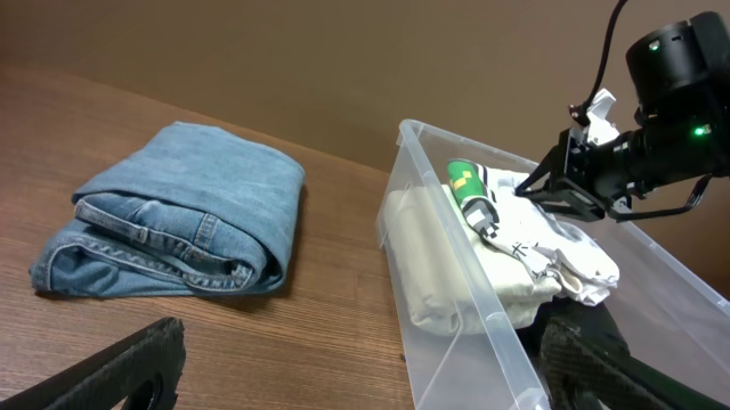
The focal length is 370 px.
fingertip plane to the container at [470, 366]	8 centimetres
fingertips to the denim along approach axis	17 centimetres
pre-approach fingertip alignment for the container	right: 6 centimetres, then down: 10 centimetres
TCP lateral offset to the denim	left: 14 centimetres
